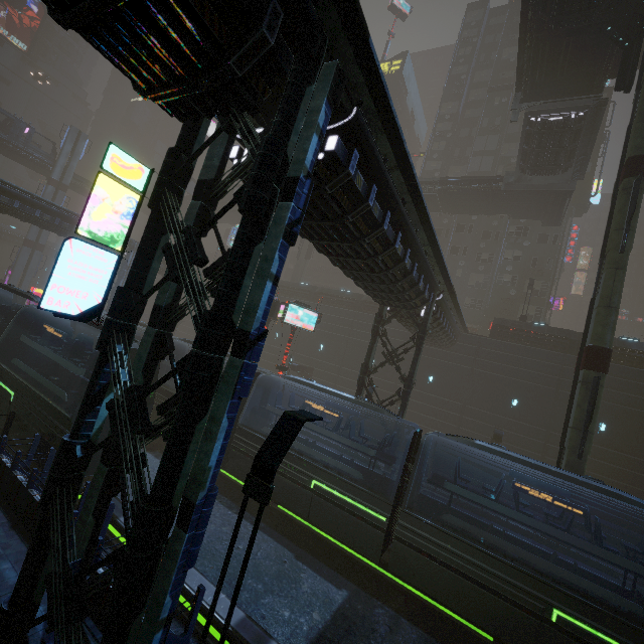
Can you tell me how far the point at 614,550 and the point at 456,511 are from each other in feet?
16.0

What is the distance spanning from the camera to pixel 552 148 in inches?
974

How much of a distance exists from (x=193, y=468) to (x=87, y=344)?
1264 centimetres

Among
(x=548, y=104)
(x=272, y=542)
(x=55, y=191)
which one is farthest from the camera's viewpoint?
(x=55, y=191)

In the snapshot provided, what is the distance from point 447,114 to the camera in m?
45.1

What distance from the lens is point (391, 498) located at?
11766mm

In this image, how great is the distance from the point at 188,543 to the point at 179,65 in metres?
7.67

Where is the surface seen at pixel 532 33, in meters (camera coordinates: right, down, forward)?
(13.04, -17.84, 19.92)

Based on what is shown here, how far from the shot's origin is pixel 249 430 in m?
15.4

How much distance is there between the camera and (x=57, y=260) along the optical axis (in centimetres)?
540

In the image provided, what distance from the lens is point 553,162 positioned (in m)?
25.5

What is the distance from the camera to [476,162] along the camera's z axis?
41.8 metres

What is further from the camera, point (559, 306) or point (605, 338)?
point (559, 306)

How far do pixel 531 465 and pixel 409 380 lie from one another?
6640 millimetres

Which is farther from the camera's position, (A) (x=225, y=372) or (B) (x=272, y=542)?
(B) (x=272, y=542)

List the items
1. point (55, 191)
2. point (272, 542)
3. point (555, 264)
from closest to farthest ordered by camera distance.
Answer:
point (272, 542) < point (555, 264) < point (55, 191)

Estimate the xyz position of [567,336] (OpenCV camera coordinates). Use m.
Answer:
(19.37, 1.15, 25.45)

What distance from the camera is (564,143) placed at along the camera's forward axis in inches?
957

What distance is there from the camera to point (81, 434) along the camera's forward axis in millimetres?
6098

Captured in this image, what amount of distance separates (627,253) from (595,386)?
609 centimetres

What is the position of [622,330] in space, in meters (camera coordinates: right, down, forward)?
(64.95, 1.85, 69.62)

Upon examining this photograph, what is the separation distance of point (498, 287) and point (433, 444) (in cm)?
2033

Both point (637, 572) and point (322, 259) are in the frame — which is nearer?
point (637, 572)
